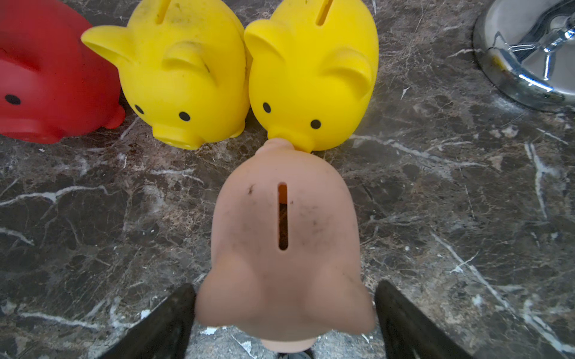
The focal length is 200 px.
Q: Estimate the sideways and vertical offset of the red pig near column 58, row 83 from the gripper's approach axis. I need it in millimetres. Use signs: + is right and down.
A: (-185, -80)
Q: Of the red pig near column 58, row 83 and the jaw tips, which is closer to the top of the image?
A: the red pig near column 58, row 83
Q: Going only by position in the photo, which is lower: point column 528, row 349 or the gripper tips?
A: point column 528, row 349
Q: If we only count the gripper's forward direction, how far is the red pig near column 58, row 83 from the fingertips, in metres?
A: 0.112
